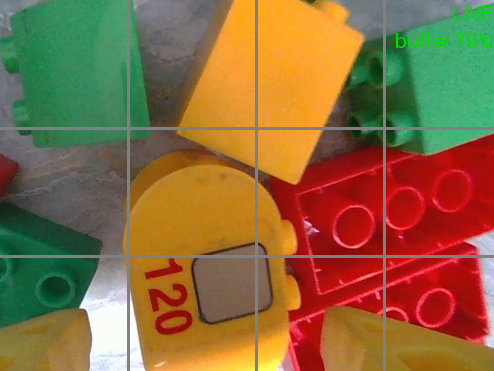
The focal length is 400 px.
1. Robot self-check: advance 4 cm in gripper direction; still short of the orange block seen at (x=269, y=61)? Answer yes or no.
no
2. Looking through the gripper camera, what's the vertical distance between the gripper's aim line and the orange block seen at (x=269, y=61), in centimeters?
up 5.7 cm
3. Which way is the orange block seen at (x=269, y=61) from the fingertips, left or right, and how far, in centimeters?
right 1.4 cm
